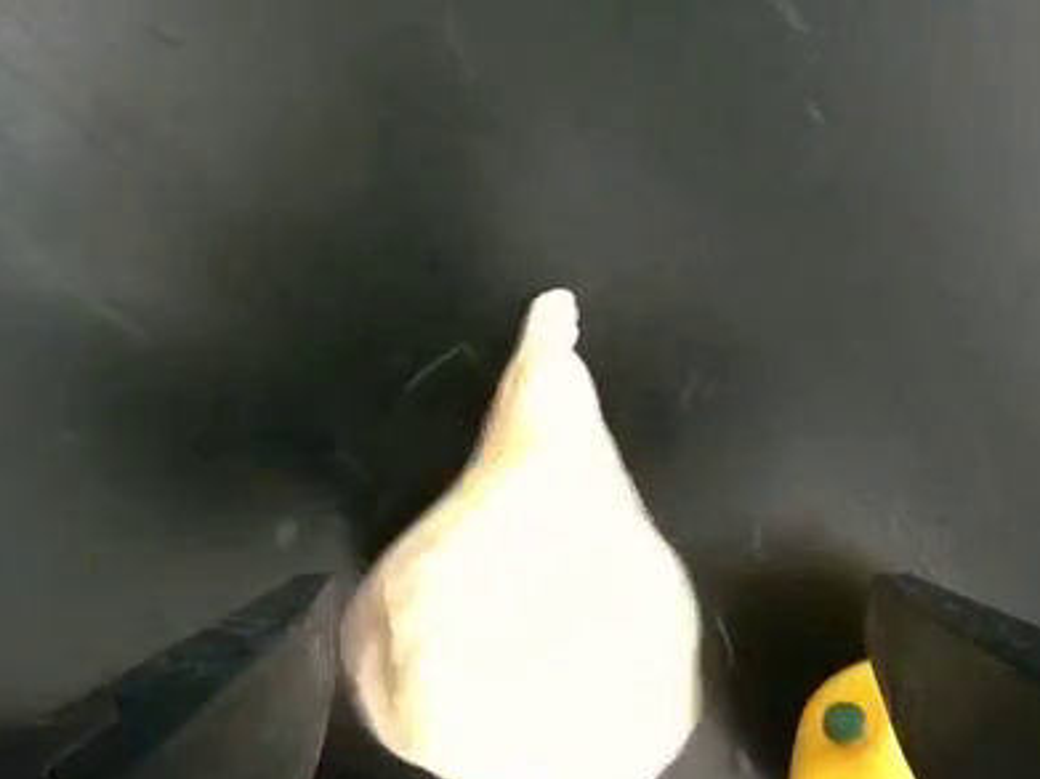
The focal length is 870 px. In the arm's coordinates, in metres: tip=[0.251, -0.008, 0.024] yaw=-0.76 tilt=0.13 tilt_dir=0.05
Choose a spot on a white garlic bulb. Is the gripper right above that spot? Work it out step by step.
White garlic bulb: pixel (527, 599)
Where the gripper would land: (602, 567)
Gap right in the image ≈ -0.011 m
Gap up in the image ≈ -0.003 m
Image right, in the arm's axes = (cos(yaw), sin(yaw)) = (cos(-0.76), sin(-0.76)) = (0.725, -0.689)
Image up, in the arm's axes = (-sin(yaw), cos(yaw)) = (0.689, 0.725)
Move = gap right × image right + gap up × image up = -0.011 × (0.725, -0.689) + (-0.003) × (0.689, 0.725) = (-0.010, 0.005) m
New position = tip + move = (0.251, -0.008) + (-0.010, 0.005) = (0.241, -0.003) m
Length of the move = √((-0.010)² + 0.005²) = 0.011 m
Lined up (within 0.02 m)? 0.011 < 0.02, so yes
